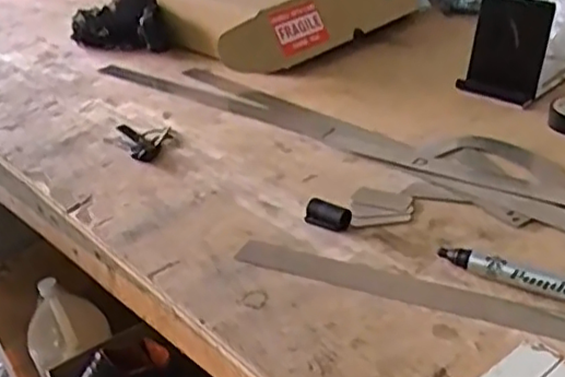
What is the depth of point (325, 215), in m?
0.530
